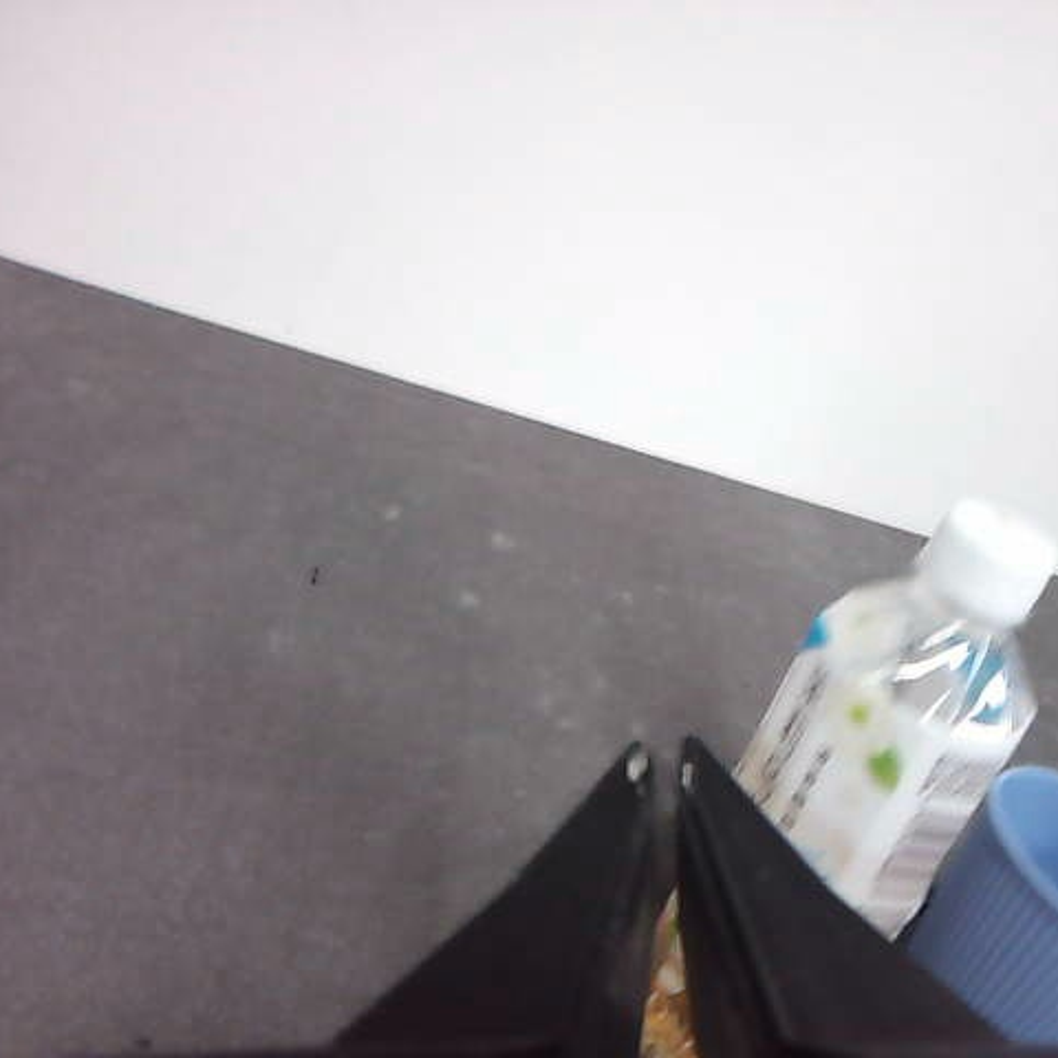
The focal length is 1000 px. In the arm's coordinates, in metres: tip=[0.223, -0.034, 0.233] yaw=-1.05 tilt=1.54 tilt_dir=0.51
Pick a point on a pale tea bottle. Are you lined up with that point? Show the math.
Pale tea bottle: pixel (898, 706)
Spot straight below the gripper: below the image
Gap right in the image ≈ 0.076 m
Gap up in the image ≈ 0.115 m
Image right, in the arm's axes = (cos(yaw), sin(yaw)) = (cos(-1.05), sin(-1.05)) = (0.498, -0.867)
Image up, in the arm's axes = (-sin(yaw), cos(yaw)) = (0.867, 0.498)
Move = gap right * image right + gap up * image up = 0.076 * (0.498, -0.867) + 0.115 * (0.867, 0.498) = (0.138, -0.009) m
New position = tip + move = (0.223, -0.034) + (0.138, -0.009) = (0.361, -0.043) m
Distance to move = sqrt(0.138^2 + (-0.009)^2) = 0.138 m
Lined up (within 0.02 m)? 0.138 >= 0.02, so no
